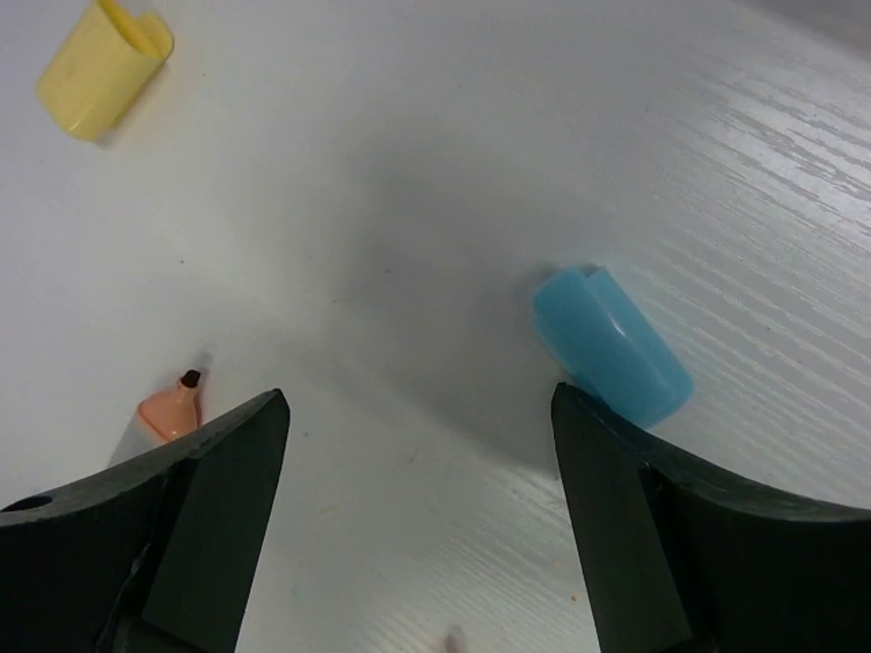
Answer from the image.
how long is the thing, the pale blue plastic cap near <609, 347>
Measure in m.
0.044 m
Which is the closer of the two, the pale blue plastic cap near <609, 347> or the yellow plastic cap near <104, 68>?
the pale blue plastic cap
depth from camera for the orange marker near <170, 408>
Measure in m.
0.189 m
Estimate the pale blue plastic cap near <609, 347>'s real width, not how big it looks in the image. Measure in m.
0.024 m
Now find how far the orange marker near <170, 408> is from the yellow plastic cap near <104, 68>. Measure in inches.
4.3 in
